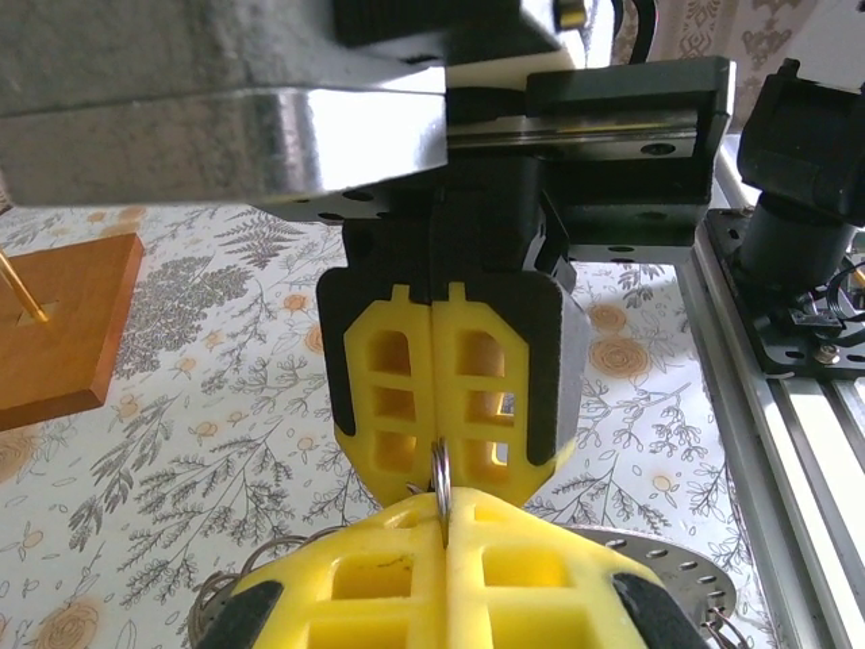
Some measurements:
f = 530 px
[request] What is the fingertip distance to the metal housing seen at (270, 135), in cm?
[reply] about 7.2 centimeters
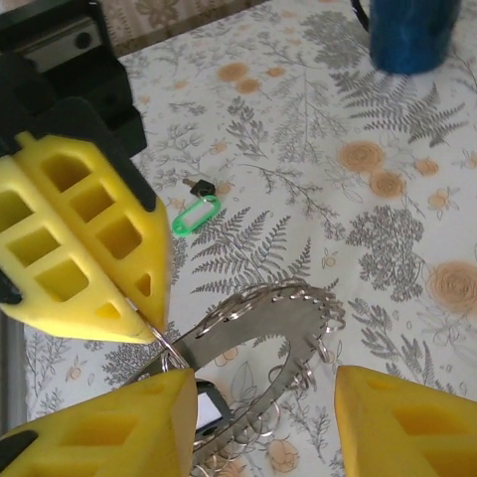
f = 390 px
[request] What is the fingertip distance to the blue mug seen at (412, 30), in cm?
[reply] about 38.8 centimeters
